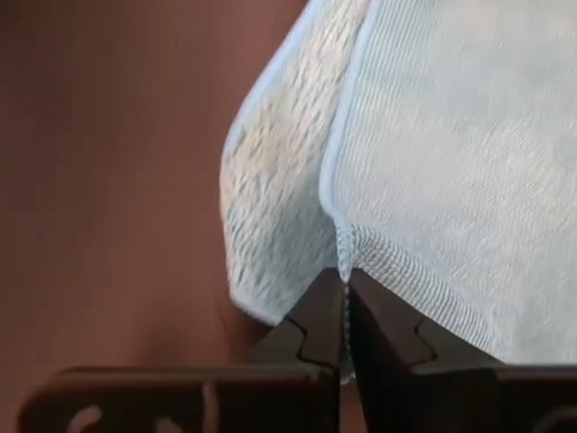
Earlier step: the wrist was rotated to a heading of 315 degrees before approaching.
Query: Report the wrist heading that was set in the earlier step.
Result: 315 degrees
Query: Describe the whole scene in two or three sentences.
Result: A pale, whitish piece of fabric with light blue edging lies on a reddish-brown surface. The dark jaws of a gripper reach in from the bottom of the view and meet at the cloth's edge. The image is somewhat blurry.
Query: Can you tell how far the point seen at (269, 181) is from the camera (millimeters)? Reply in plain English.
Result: The point seen at (269, 181) sits 141 mm from the camera.
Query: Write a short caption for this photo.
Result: Gripper at the edge of a pale cloth
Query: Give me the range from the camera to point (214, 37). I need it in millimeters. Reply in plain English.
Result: The camera sees point (214, 37) at a depth of 169 mm.
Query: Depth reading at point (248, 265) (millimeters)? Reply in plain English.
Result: Looking through the camera, point (248, 265) is about 138 mm away.
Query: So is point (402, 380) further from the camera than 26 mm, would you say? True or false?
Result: true
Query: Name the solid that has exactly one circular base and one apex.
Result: A cone
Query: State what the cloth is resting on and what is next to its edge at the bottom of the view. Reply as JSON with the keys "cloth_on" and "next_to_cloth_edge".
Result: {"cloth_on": "reddish-brown surface", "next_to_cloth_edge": "dark gripper jaws"}
